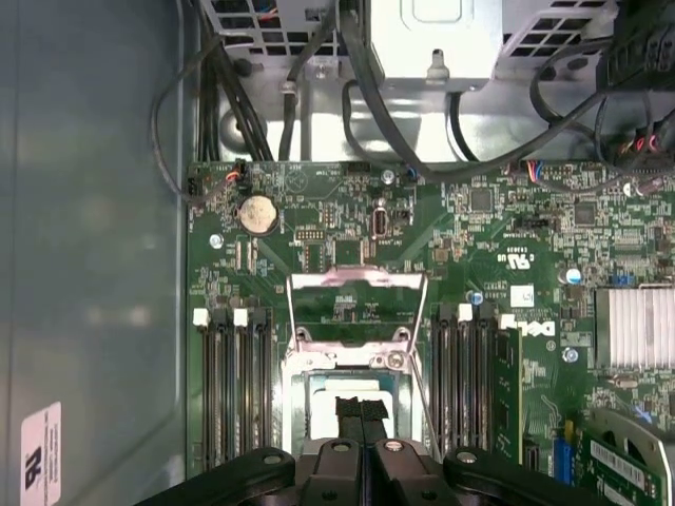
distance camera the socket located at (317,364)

0.224 m.

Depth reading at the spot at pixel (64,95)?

0.133 m.

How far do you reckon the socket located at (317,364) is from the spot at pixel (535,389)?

0.122 m.

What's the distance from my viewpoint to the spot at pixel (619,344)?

0.221 m.

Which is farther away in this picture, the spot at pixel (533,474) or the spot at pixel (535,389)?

The spot at pixel (535,389).

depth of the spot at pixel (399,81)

0.154 m.

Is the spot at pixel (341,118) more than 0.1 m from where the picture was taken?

Yep.

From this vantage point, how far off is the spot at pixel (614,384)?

0.230 m.

